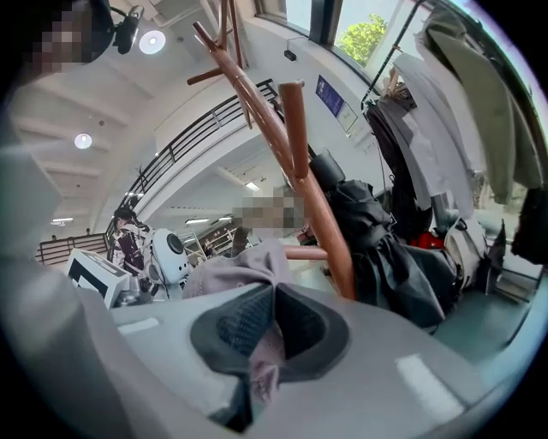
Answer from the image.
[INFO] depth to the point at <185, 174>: 2039 millimetres
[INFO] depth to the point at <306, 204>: 144 millimetres
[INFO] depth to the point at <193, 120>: 2184 millimetres
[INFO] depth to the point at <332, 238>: 140 millimetres
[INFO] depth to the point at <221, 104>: 2018 millimetres
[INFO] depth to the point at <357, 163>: 1298 millimetres
